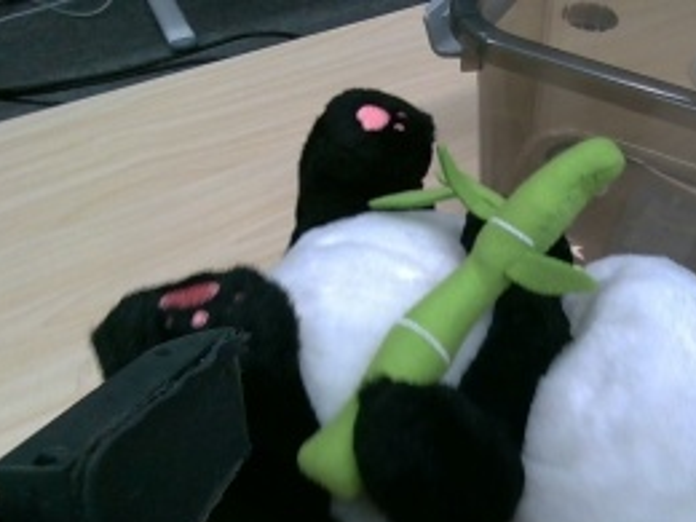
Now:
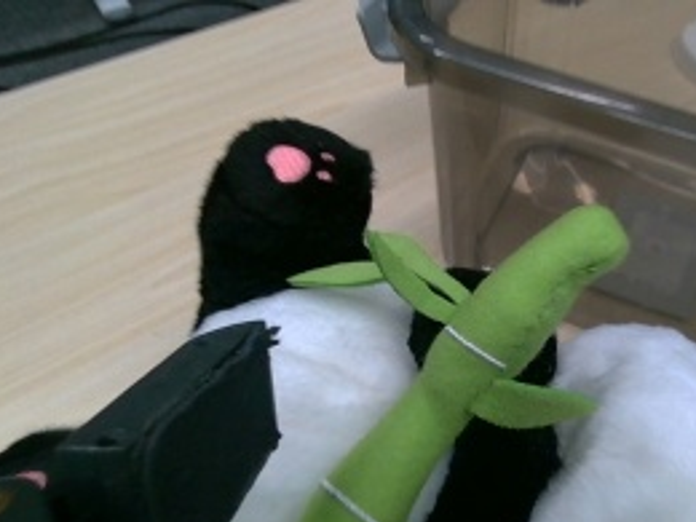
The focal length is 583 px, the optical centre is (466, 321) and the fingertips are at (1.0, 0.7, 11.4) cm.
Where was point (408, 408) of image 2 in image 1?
[461, 274]
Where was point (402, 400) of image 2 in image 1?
[456, 271]
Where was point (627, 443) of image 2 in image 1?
[621, 311]
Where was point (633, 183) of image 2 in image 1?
[647, 176]
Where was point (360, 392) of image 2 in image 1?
[423, 272]
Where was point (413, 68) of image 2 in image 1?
[469, 55]
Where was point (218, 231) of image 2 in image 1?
[317, 165]
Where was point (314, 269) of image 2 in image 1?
[390, 193]
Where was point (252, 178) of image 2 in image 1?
[345, 126]
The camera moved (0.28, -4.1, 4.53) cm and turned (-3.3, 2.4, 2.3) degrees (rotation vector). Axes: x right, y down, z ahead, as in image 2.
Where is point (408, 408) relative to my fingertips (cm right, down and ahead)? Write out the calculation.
Same point in image 1: (461, 274)
Lens distortion: small
With the camera's turn undone = (461, 274) rotated by (3.3, -2.4, -2.3) degrees = (434, 241)
Disparity in y = 241 − 408 = -167 px
Pixels from centre = 241 − 321 = -80 px
Depth = (focal length × move down − pixels from centre × move ahead) / disparity = (583 × (-4.1) − (-80) × 4.53) / (-167) = (-2390.3 − (-362.4)) / (-167) = -2027.9 / (-167) = 12.1 cm
Right of the camera = (x − centre x) × depth / focal length = (408 − 466) × 12.1 / 583 = -1.2 cm
Down from the camera = (y − centre y) × depth / focal length = (408 − 321) × 12.1 / 583 = 1.8 cm
From the fingertips = (right, down, depth) − fingertips = (-1.2, 1.8, 12.1) − (1.0, 0.7, 11.4) = (-2.2, 1.1, 0.7) cm
Between the fingers? maybe
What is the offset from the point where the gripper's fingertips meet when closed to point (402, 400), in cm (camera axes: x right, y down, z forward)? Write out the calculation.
Same point in image 1: (456, 271)
Lens distortion: small
With the camera's turn undone = (456, 271) rotated by (3.3, -2.4, -2.3) degrees = (429, 238)
Disparity in y = 238 − 400 = -162 px
Pixels from centre = 238 − 321 = -83 px
Depth = (focal length × move down − pixels from centre × move ahead) / disparity = (583 × (-4.1) − (-83) × 4.53) / (-162) = (-2390.3 − (-375.99)) / (-162) = -2014.31 / (-162) = 12.4 cm
Right of the camera = (x − centre x) × depth / focal length = (402 − 466) × 12.4 / 583 = -1.4 cm
Down from the camera = (y − centre y) × depth / focal length = (400 − 321) × 12.4 / 583 = 1.7 cm
From the fingertips = (right, down, depth) − fingertips = (-1.4, 1.7, 12.4) − (1.0, 0.7, 11.4) = (-2.4, 1.0, 1.0) cm
Between the fingers? maybe
